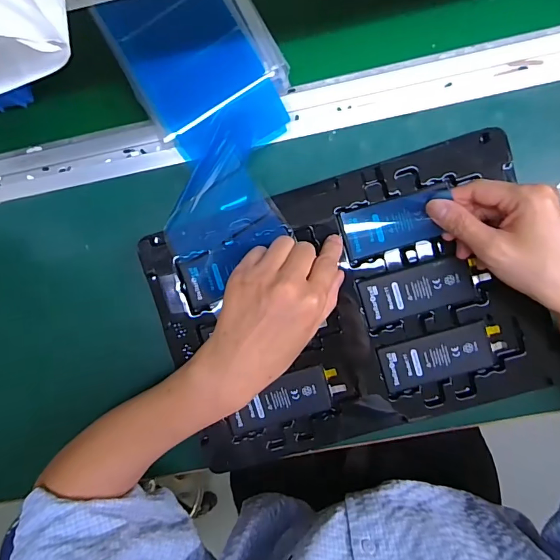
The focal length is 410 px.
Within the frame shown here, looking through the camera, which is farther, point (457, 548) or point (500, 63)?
point (500, 63)

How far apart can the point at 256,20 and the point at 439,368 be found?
336mm

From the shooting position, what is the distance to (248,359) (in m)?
0.288

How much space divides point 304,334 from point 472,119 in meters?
0.254

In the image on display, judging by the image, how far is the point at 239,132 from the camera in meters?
0.354

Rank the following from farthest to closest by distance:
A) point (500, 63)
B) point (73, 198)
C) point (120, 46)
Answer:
point (73, 198)
point (500, 63)
point (120, 46)

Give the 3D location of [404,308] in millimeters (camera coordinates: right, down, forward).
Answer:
(111, 25, 362)

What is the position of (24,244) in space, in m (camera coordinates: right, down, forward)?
(-0.378, -0.053, 0.600)

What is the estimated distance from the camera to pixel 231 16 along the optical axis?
0.328 m

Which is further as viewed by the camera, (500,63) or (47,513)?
(500,63)

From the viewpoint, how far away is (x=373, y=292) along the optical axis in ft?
1.184

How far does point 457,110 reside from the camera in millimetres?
368

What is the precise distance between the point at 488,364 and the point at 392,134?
0.736 feet

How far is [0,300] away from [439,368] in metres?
0.585

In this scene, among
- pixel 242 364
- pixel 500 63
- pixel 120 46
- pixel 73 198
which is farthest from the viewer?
pixel 73 198

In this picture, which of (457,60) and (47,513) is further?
(457,60)

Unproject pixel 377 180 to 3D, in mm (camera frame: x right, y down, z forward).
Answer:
(85, -86, 353)

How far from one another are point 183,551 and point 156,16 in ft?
1.429

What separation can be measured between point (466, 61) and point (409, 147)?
9.0cm

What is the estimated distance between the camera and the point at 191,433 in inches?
12.03

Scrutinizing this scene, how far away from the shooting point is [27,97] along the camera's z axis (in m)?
0.381

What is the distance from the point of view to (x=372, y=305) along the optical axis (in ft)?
1.186

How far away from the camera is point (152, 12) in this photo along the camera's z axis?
32.9cm
